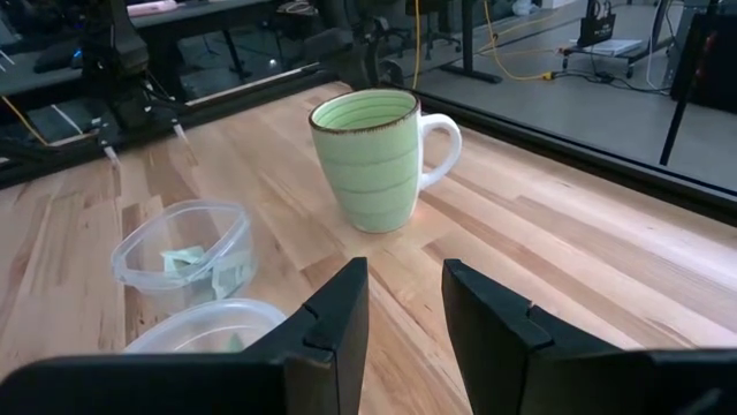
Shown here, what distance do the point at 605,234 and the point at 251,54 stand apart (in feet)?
12.61

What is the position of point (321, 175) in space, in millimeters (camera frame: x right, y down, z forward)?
(-62, -38, 433)

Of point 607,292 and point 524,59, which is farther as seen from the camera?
point 524,59

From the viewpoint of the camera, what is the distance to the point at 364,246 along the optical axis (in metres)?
0.32

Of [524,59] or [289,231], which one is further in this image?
[524,59]

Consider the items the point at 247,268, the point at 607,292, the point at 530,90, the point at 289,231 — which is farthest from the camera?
the point at 530,90

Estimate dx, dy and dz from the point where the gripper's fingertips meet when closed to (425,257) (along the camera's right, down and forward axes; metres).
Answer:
(0.029, 0.020, 0.184)

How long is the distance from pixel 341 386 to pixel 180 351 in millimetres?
180

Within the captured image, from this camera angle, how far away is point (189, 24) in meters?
1.04

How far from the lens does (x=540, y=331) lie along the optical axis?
6.4cm

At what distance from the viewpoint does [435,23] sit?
3879 millimetres

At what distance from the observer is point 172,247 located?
0.30m

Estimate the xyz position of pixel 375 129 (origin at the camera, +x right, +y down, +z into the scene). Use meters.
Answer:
(0.001, -0.056, 0.264)

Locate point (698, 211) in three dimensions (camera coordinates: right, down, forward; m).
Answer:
(0.251, 0.002, 0.287)

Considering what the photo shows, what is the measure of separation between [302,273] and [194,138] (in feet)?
1.36

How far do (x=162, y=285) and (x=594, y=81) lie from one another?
3597mm

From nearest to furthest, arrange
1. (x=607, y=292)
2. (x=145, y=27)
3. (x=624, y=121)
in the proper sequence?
1. (x=607, y=292)
2. (x=145, y=27)
3. (x=624, y=121)

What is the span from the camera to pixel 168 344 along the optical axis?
20.0 cm

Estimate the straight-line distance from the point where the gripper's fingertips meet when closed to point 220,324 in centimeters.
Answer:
14.6

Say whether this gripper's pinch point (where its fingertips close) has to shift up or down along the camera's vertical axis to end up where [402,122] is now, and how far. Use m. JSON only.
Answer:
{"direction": "up", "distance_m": 0.081}

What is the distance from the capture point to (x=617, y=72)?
3.12 m

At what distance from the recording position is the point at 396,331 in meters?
0.24

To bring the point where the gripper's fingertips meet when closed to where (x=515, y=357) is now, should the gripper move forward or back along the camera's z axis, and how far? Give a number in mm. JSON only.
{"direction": "back", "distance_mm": 47}

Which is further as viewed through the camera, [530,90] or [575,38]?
[575,38]

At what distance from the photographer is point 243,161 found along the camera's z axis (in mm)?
495

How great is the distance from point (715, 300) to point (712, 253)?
47mm

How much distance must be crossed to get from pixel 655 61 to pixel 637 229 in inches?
147.52
